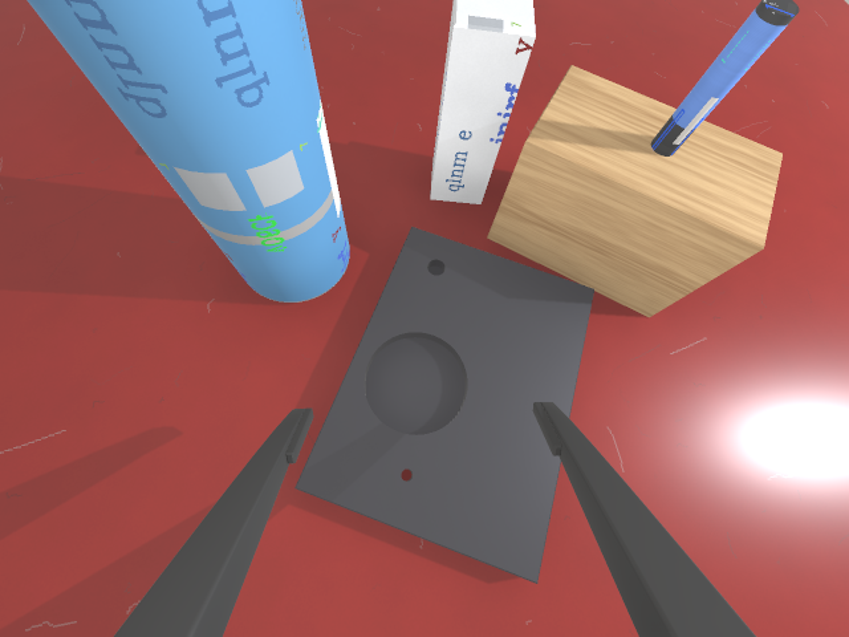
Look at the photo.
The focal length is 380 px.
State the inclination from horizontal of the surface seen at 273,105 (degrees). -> 90
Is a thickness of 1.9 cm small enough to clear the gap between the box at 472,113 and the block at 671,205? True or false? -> false
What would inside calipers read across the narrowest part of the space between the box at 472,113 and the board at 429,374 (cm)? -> 2.8
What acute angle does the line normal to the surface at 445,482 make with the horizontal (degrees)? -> 90
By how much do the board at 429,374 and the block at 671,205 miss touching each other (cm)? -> 0.7
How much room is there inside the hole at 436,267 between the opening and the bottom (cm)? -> 0.6
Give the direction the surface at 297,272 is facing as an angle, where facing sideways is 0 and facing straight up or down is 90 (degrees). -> 0
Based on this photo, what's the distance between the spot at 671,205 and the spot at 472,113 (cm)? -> 8.6
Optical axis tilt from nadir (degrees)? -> 22
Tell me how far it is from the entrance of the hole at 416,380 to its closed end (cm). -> 0.7
